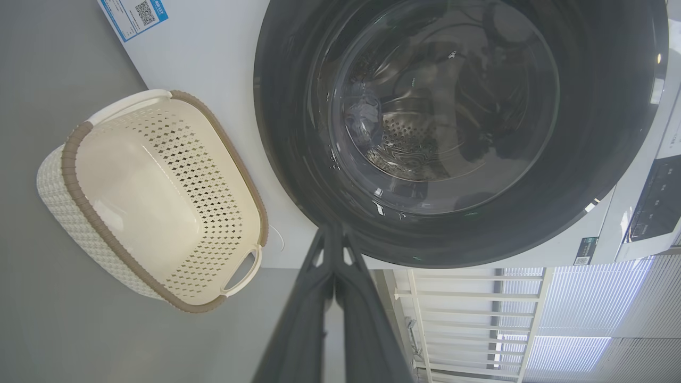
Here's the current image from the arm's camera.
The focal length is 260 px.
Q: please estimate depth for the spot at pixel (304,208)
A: From the lens, the spot at pixel (304,208) is about 416 millimetres away.
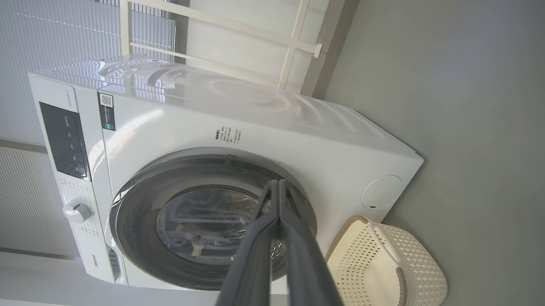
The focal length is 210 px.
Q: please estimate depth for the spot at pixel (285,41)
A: From the lens, the spot at pixel (285,41) is about 1067 millimetres away.
